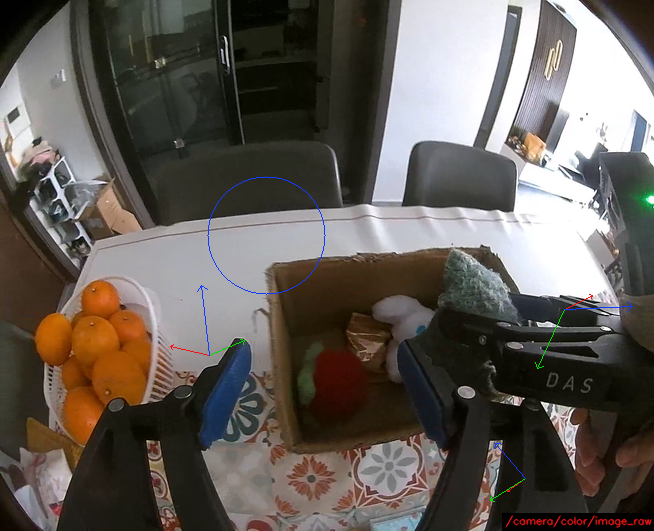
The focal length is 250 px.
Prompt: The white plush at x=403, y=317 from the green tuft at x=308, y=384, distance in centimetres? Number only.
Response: 12.1

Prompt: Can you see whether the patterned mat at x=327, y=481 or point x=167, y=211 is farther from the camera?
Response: point x=167, y=211

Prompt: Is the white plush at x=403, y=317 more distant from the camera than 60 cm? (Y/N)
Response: N.

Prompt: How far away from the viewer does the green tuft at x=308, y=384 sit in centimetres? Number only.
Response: 22.1

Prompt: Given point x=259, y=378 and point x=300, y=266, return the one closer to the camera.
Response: point x=300, y=266

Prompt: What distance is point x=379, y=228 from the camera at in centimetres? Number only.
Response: 45.4

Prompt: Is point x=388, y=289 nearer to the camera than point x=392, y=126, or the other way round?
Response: point x=388, y=289

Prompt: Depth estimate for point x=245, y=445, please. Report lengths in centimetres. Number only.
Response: 24.4

